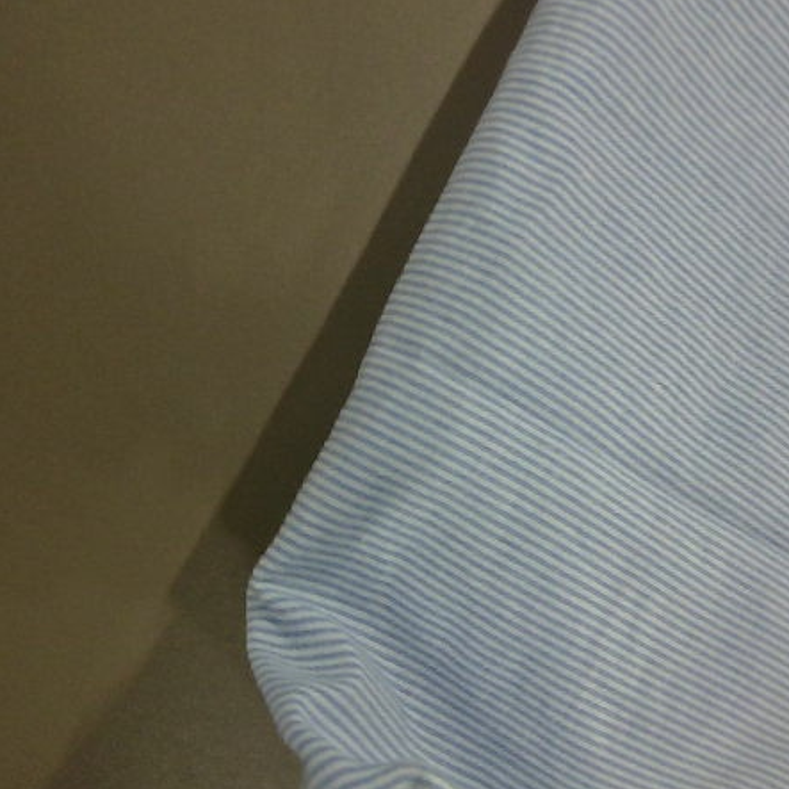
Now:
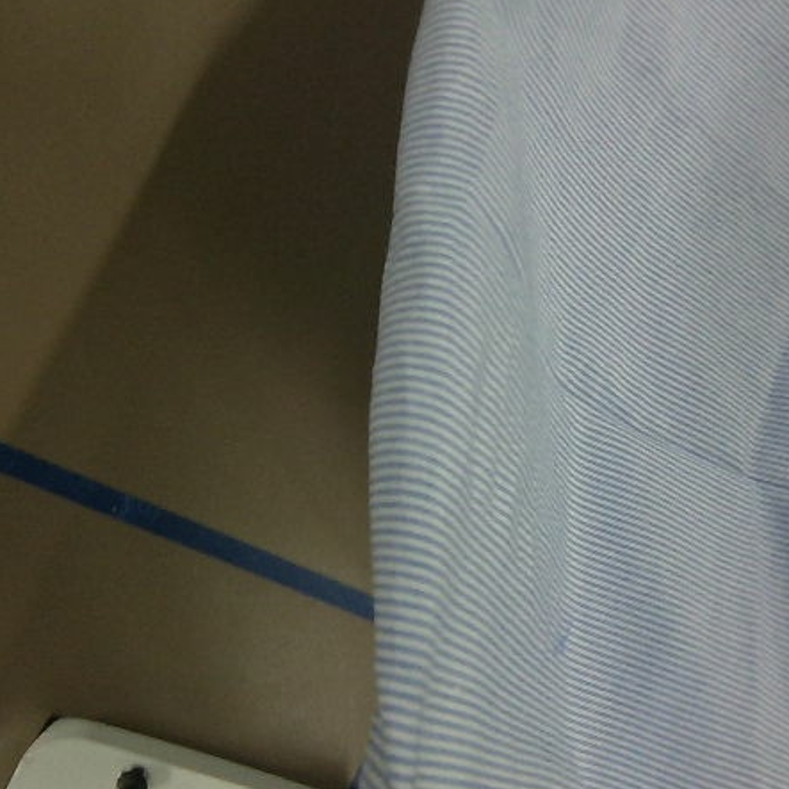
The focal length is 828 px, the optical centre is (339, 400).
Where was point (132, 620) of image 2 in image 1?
out of view
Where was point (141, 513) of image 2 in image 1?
out of view
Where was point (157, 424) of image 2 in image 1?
out of view
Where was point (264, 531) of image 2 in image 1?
out of view
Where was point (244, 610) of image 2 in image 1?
out of view
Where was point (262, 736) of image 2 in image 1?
out of view
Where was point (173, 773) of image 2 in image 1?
out of view
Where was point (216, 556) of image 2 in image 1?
out of view
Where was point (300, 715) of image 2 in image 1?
out of view
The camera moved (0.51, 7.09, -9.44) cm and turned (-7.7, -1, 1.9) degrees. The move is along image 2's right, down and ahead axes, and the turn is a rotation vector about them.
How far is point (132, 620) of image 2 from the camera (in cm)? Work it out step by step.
In image 1: out of view, so can't triangulate
Depth by eye ≈ 30.1 cm
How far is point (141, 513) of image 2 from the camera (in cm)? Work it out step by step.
In image 1: out of view, so can't triangulate
Depth by eye ≈ 29.6 cm
